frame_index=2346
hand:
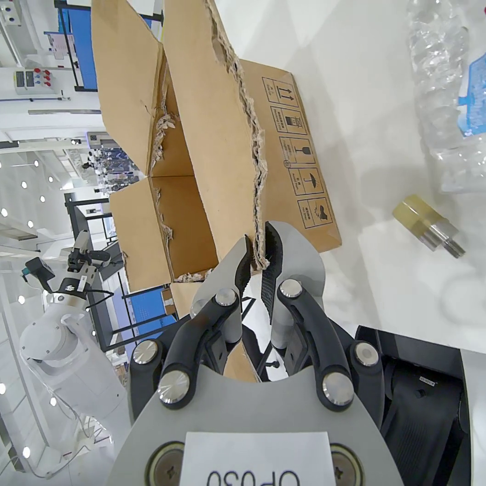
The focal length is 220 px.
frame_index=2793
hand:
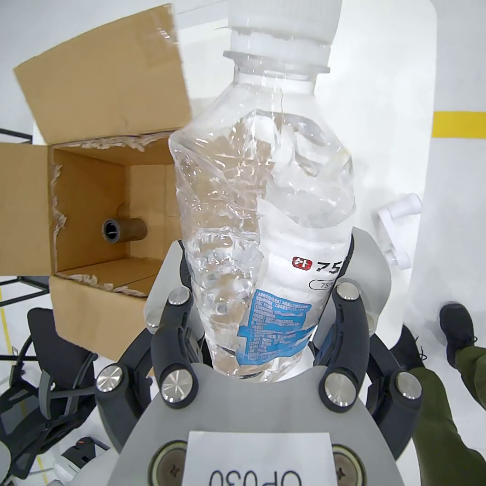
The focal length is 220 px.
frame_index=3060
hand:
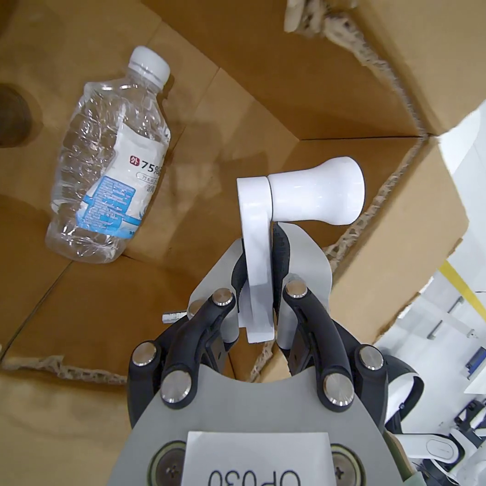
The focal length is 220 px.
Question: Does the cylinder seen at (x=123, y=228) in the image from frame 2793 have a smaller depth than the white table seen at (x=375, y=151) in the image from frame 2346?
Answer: no

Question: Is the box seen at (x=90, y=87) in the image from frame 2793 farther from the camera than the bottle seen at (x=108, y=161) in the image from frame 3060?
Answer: yes

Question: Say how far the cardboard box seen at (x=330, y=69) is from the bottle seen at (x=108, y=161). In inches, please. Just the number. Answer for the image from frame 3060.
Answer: 7.1

